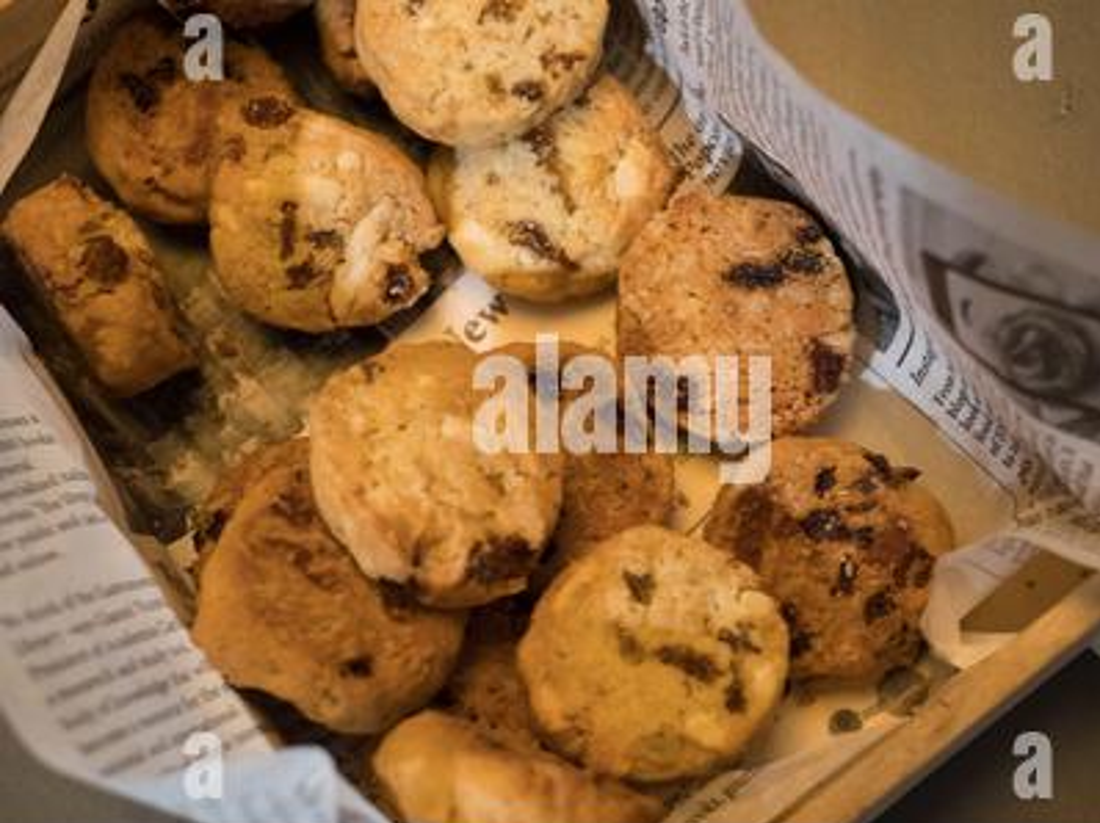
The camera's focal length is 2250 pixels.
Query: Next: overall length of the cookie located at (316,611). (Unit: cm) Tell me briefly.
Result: End to end, the cookie located at (316,611) spans about 5.6 cm.
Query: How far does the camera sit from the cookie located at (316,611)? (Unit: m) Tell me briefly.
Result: The distance from the camera to the cookie located at (316,611) is 0.477 m.
